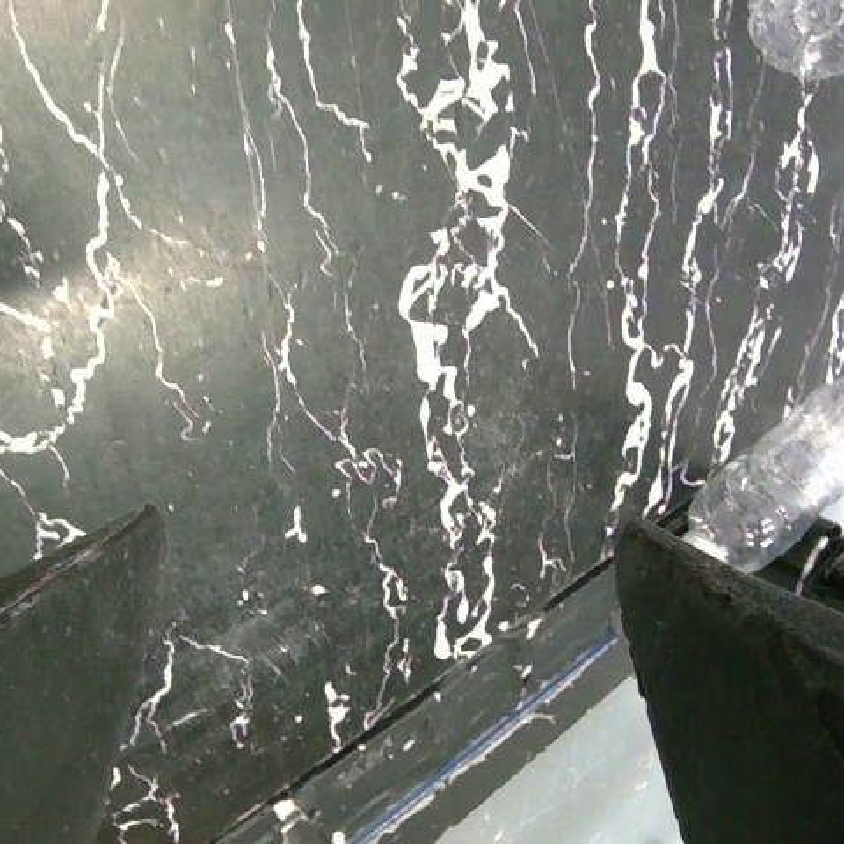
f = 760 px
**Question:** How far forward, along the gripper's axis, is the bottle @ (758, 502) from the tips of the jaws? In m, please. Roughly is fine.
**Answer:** The fingertips would draw level with the bottle @ (758, 502) after a forward move of 0.21 metres.

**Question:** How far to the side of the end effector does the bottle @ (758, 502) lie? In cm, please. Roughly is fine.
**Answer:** In the left-right direction, the bottle @ (758, 502) is displaced from the claw by 24 centimetres to the right.

